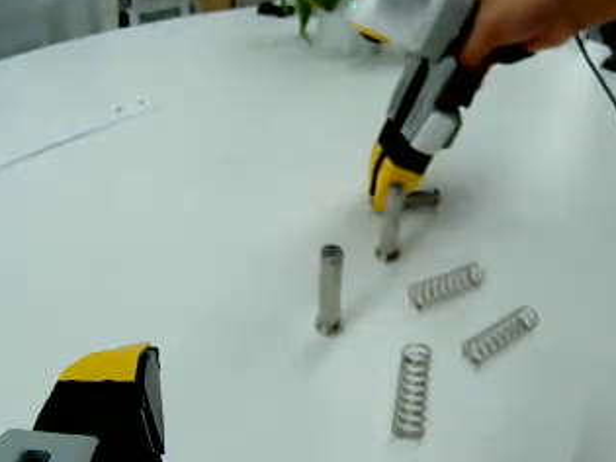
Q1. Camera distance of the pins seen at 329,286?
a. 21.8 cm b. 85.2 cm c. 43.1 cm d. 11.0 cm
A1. a. 21.8 cm

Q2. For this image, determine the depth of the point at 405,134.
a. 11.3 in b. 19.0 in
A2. a. 11.3 in

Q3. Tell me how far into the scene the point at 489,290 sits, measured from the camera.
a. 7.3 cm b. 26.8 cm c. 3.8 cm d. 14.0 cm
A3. b. 26.8 cm

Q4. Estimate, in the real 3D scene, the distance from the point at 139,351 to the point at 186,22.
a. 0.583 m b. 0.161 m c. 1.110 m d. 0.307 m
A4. c. 1.110 m

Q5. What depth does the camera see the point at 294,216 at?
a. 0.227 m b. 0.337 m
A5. b. 0.337 m

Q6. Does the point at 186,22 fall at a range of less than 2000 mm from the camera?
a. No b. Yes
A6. b. Yes

